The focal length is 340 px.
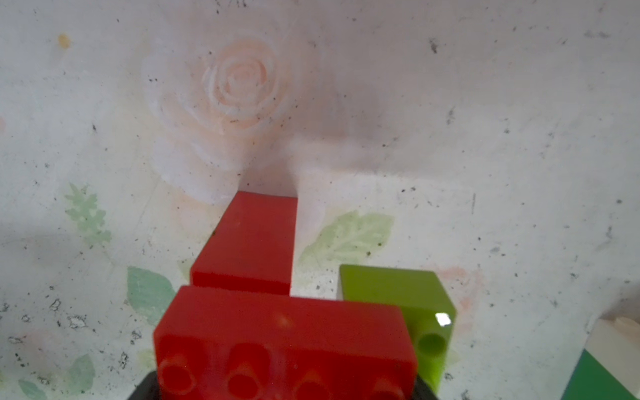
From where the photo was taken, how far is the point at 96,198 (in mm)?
171

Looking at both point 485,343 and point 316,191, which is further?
point 485,343

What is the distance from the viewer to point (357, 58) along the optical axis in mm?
157

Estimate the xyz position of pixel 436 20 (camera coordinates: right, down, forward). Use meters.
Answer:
(0.050, -0.074, 0.154)

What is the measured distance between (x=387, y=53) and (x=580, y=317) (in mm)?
172

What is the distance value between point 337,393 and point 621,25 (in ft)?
0.606

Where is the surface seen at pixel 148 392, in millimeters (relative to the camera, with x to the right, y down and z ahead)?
(-42, 44, 78)

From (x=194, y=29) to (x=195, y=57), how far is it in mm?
11

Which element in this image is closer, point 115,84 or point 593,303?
point 115,84

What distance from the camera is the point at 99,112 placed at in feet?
0.516

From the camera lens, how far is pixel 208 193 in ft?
0.567

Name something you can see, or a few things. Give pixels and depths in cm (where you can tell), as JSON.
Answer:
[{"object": "red brick", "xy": [284, 372], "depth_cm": 8.1}, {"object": "lime brick", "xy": [396, 300]}]

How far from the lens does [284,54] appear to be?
15.4 cm

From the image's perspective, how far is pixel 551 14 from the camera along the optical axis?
0.156 meters

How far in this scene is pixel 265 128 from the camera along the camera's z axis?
0.164 meters

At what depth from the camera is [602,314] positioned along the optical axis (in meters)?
0.203

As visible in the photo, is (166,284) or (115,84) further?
(166,284)

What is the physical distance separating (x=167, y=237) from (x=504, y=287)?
0.187 meters
